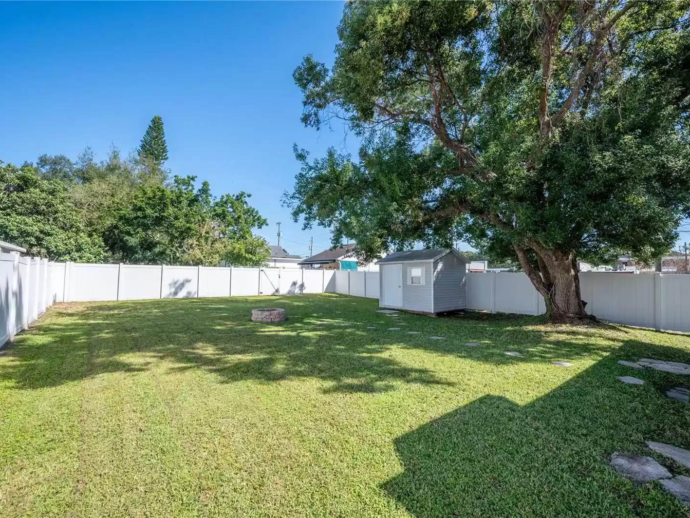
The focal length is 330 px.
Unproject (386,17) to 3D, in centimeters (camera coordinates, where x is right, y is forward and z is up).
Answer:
(74, 577, 426)

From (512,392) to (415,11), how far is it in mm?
6487

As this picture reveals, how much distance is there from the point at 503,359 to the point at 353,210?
4471 millimetres

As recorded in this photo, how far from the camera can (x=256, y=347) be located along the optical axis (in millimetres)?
5608

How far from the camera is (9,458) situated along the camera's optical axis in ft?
7.60

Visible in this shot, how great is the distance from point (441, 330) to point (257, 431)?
5443mm

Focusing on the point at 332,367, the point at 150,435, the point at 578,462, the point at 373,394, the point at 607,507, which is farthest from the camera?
the point at 332,367

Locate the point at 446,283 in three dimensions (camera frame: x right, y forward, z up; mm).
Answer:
(3166, 10095, -773)

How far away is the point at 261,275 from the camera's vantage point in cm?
1772

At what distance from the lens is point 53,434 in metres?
2.63

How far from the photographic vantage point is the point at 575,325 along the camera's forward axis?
7055 millimetres

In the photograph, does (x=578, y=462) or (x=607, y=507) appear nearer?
(x=607, y=507)

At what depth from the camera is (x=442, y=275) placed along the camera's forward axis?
10.00 meters

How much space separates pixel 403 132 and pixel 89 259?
14837 millimetres

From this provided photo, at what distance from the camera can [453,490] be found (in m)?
1.91

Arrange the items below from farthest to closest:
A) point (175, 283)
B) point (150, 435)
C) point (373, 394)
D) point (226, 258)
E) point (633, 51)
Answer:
point (226, 258) > point (175, 283) > point (633, 51) > point (373, 394) > point (150, 435)

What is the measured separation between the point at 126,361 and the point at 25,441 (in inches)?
91.5

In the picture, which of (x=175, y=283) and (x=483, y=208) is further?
(x=175, y=283)

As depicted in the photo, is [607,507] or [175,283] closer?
[607,507]

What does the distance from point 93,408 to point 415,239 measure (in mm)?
7350

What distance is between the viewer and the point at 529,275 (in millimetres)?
8137

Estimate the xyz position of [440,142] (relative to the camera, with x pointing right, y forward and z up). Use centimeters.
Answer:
(249, 840, 302)

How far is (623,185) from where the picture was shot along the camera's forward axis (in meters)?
5.41
